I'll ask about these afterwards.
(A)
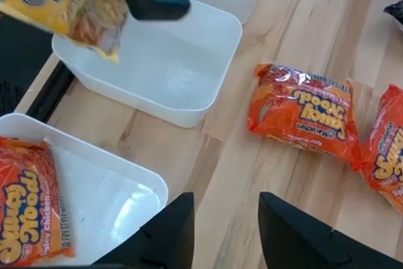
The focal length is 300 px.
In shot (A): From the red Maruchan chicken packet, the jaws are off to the right as seen in the photo.
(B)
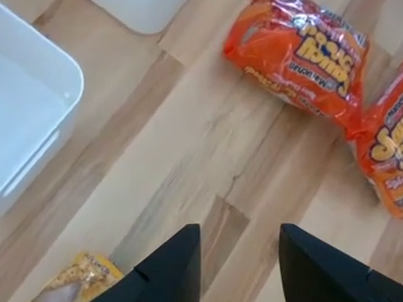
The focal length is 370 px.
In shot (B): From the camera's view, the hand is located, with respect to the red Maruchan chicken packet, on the left.
